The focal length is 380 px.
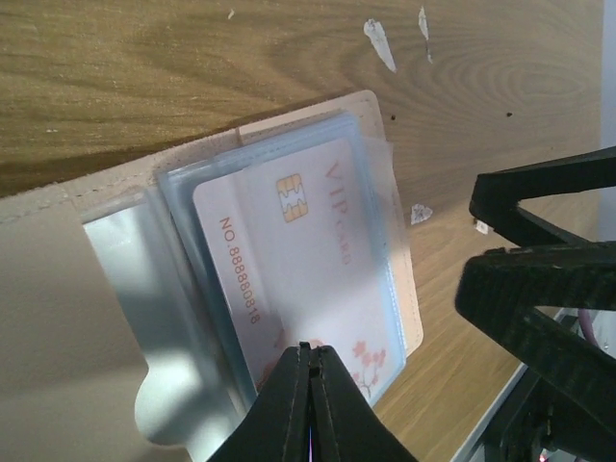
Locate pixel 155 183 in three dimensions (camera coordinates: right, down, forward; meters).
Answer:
(-0.032, -0.011, 0.080)

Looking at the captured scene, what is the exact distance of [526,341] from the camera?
83 millimetres

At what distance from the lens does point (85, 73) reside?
0.244 ft

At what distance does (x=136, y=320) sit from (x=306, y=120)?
0.071 metres

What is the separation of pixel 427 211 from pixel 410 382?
7.7 centimetres

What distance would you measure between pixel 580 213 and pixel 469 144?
0.901ft

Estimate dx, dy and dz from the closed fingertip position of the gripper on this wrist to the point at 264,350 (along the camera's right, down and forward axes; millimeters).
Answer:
(-12, -4, 3)

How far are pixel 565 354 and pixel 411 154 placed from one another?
99 millimetres

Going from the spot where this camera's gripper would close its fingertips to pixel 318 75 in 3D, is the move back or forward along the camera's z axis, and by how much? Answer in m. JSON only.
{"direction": "forward", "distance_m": 0.023}

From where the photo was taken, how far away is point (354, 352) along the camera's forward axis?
12.3 cm

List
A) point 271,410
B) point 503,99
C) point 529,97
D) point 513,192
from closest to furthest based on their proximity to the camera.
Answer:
1. point 271,410
2. point 513,192
3. point 503,99
4. point 529,97

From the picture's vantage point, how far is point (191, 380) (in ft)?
0.293

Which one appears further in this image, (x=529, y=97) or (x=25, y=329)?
(x=529, y=97)

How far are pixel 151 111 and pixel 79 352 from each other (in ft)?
0.173

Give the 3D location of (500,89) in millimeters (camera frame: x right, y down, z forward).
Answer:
(112, -84, 218)

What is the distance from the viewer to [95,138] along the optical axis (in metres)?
0.076

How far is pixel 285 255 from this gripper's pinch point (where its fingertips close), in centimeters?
3.0

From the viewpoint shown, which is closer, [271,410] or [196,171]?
[271,410]

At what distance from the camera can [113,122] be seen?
0.257ft

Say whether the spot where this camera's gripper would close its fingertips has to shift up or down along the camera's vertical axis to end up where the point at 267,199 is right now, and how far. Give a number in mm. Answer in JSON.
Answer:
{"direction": "up", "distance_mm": 43}

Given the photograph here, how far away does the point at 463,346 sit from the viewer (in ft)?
0.676

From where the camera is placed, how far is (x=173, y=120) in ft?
0.286

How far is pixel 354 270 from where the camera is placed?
0.122 m

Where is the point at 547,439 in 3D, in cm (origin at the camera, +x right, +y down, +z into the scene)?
(17.8, 15.2, 27.7)

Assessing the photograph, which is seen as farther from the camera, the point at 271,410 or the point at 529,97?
the point at 529,97

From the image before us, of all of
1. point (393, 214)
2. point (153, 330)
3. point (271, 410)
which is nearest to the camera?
point (271, 410)
